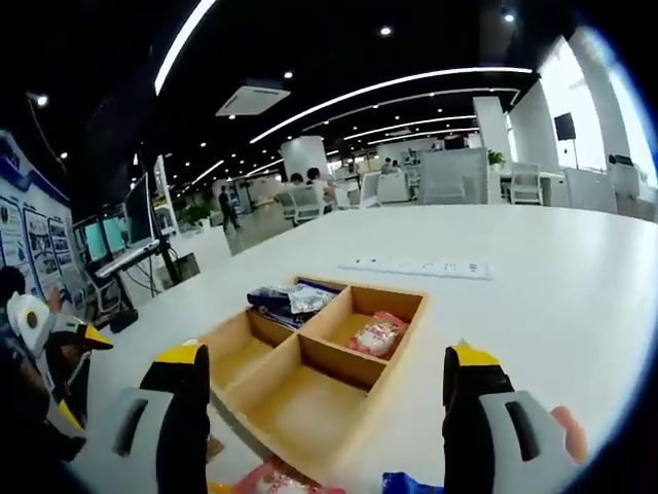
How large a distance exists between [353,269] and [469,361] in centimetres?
34.8

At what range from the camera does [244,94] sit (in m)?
2.284

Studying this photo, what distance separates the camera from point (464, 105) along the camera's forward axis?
12.573 ft

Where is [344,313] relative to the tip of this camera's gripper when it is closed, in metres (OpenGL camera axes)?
(0.011, -0.022, -0.133)

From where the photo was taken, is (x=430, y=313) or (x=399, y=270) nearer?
(x=430, y=313)

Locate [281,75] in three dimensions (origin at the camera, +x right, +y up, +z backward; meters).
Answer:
(-0.681, 2.600, -2.392)

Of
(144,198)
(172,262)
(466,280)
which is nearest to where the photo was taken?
(466,280)

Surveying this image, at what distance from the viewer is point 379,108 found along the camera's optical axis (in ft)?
14.099

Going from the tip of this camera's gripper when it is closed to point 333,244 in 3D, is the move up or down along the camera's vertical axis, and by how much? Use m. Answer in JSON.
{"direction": "up", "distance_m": 0.072}

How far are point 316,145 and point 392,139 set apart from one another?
196.4 centimetres

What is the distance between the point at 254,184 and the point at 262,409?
522.0 centimetres

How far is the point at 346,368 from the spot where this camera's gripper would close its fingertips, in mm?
65

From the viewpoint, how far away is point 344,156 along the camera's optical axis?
3.393 meters

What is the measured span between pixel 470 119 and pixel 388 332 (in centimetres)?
640.5

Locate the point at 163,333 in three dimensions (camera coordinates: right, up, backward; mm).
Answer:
(-308, -157, -301)

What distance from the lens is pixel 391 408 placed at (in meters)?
0.141

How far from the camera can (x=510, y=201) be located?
209.0cm

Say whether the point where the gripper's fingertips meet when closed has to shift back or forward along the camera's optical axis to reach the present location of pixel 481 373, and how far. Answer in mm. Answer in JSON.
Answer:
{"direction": "back", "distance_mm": 65}

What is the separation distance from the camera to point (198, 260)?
171.9cm

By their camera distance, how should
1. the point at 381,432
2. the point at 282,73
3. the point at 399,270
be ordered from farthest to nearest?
the point at 282,73 > the point at 399,270 > the point at 381,432

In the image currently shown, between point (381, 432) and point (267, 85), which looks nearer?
point (381, 432)

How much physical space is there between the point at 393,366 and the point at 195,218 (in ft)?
7.136

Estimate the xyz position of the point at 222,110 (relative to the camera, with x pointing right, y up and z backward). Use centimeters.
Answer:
(-161.6, 216.6, -255.4)

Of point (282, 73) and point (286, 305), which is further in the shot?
point (282, 73)

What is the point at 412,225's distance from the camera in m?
0.609

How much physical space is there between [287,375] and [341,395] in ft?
0.199

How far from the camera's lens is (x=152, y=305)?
43.1cm
